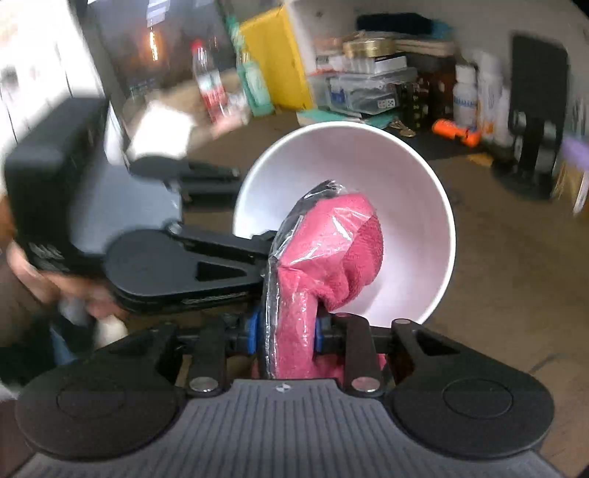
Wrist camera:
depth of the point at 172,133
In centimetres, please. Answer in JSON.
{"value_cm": 59.3}
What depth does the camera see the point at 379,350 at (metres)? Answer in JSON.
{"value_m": 0.086}
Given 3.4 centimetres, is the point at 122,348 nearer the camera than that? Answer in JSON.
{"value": false}
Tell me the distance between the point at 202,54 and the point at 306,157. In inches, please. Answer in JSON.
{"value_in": 24.9}
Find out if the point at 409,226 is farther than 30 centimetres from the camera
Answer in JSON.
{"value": false}
